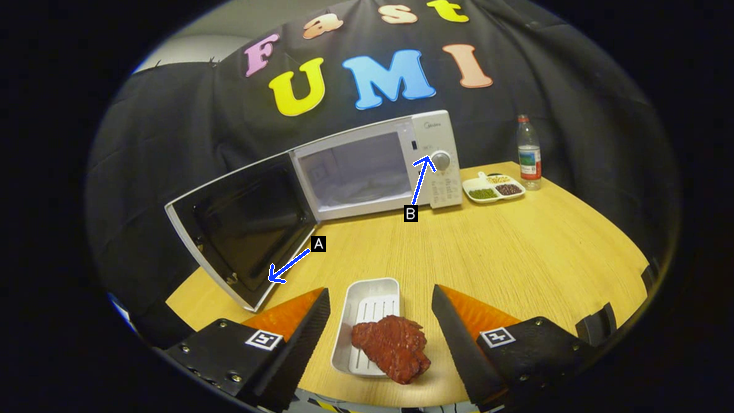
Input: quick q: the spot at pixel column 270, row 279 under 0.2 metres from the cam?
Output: nope
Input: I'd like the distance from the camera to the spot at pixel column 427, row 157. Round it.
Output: ~0.39 metres
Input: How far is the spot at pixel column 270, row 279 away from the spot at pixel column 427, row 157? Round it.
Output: ~0.42 metres
